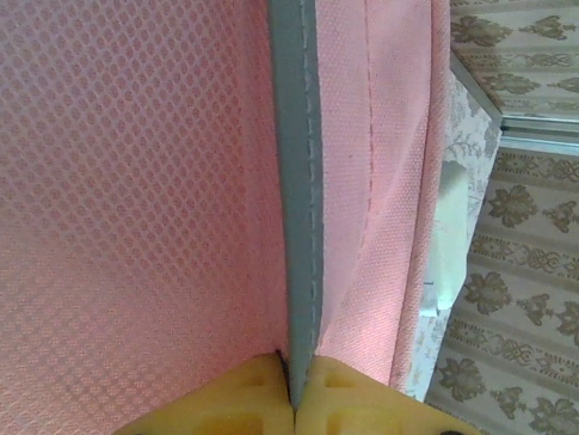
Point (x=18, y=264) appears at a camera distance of 8.7 cm.
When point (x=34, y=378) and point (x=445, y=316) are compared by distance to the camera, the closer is point (x=34, y=378).
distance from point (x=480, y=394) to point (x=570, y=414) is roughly 11.8 cm
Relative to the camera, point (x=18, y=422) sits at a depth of 9.0 cm.
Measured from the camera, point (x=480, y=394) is 70.8 cm away.
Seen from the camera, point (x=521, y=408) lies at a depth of 67.1 cm.
